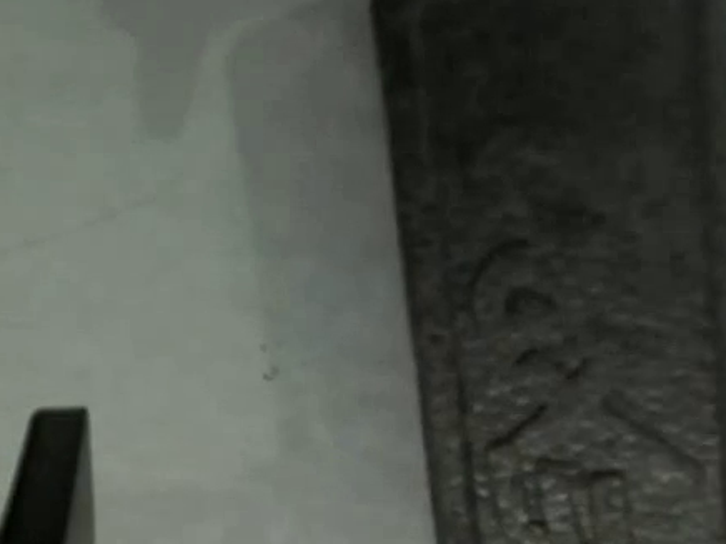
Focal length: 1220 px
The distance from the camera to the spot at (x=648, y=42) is 7.0 in.
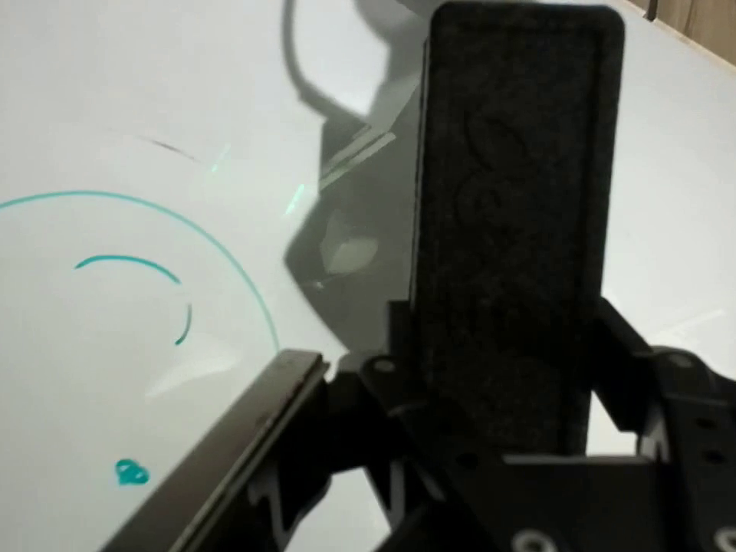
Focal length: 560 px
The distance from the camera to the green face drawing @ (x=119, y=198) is 10.7 in.
